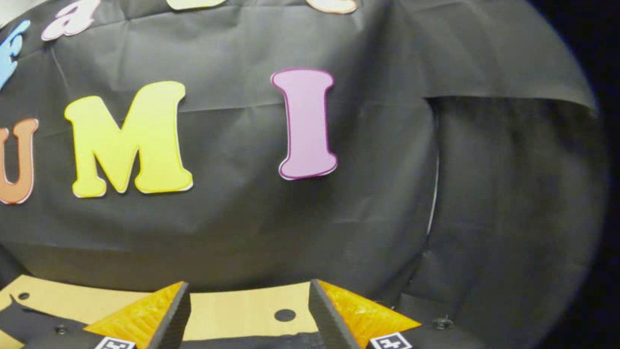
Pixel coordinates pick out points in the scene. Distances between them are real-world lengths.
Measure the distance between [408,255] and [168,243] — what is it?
2.581 ft

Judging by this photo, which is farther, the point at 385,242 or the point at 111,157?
the point at 385,242

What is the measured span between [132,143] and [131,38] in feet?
1.255

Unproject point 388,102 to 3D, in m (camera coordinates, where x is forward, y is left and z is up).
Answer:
(0.709, -0.260, 0.256)

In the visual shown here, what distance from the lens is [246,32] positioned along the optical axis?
0.568 m

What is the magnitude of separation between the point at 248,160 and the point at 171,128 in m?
0.216

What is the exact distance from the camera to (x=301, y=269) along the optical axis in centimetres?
70.1

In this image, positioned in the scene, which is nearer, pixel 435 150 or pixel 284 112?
pixel 284 112

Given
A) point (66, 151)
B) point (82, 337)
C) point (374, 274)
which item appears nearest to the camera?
point (82, 337)

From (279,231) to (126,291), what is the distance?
1.796 feet

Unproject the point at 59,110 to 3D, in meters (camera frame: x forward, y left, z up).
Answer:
(0.374, 0.684, 0.236)

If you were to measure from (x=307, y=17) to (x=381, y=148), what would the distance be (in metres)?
0.516

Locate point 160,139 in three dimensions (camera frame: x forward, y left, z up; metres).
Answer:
(0.500, 0.360, 0.106)

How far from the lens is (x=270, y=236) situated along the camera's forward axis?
63.9 cm

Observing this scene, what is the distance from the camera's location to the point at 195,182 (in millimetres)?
538

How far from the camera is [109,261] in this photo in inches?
18.46

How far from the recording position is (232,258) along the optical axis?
60.9 centimetres

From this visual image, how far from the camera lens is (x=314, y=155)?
63.7cm

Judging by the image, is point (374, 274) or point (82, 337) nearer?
point (82, 337)

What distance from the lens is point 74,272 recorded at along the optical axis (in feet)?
1.375

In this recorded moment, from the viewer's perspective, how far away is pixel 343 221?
0.717 m

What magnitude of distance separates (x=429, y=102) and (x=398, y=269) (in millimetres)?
662

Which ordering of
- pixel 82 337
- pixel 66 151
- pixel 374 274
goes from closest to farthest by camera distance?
pixel 82 337 < pixel 66 151 < pixel 374 274
